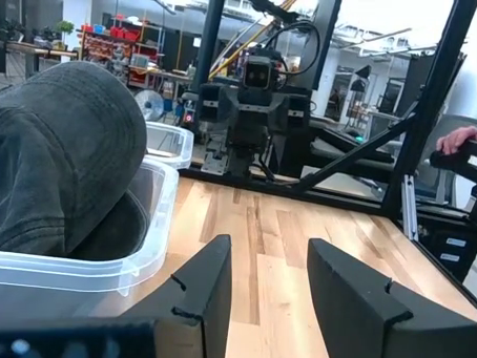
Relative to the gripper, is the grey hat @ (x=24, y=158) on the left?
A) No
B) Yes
B)

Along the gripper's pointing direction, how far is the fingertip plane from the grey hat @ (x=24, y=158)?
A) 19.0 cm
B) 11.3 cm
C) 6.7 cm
B)

